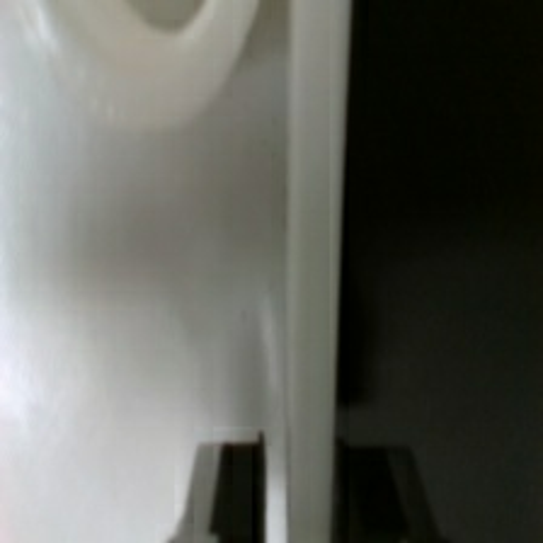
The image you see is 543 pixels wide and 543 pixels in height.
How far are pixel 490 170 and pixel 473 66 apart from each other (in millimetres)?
11

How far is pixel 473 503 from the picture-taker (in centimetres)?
8.4

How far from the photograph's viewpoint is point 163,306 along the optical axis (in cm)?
8.5

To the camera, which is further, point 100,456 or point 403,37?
point 100,456

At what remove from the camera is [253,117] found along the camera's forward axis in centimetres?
7.7

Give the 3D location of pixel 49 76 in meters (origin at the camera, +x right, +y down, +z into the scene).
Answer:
(-0.044, -0.021, 0.074)

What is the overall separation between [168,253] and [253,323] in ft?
0.067

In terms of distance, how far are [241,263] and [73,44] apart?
0.039 metres

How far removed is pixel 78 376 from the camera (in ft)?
0.291

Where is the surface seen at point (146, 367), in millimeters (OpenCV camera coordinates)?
(-30, 13, 88)

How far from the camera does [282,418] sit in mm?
91

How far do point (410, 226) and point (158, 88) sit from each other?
0.164 feet

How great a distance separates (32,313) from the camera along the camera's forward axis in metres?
0.085

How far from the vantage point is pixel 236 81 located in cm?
7.5

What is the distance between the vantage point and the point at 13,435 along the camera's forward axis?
0.300ft

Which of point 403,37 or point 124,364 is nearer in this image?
point 403,37

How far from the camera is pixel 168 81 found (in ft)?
0.243

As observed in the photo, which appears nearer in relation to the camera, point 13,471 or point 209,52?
point 209,52

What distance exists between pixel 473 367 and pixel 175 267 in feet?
0.206

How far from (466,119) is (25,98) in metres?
0.083

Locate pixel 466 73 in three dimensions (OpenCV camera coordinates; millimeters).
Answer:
(32, -18, 65)
